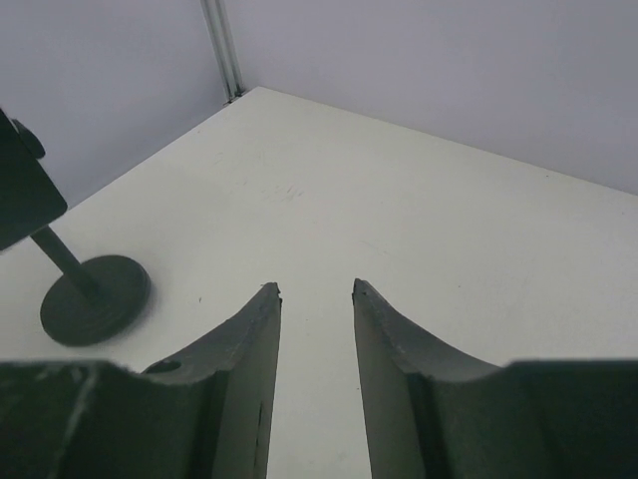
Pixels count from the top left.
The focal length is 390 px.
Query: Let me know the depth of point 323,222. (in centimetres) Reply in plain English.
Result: Point 323,222 appears at a camera distance of 51.5 centimetres.
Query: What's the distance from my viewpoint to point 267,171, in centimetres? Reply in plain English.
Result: Measured from the camera, point 267,171 is 59.8 centimetres away.
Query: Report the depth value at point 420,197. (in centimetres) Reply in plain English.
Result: The distance from the camera to point 420,197 is 53.3 centimetres.
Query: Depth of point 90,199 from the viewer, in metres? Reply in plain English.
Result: Relative to the camera, point 90,199 sits at a depth of 0.589 metres.
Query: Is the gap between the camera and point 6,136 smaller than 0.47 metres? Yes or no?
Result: yes
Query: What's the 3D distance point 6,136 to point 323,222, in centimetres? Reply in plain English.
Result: The distance from point 6,136 to point 323,222 is 33.6 centimetres.
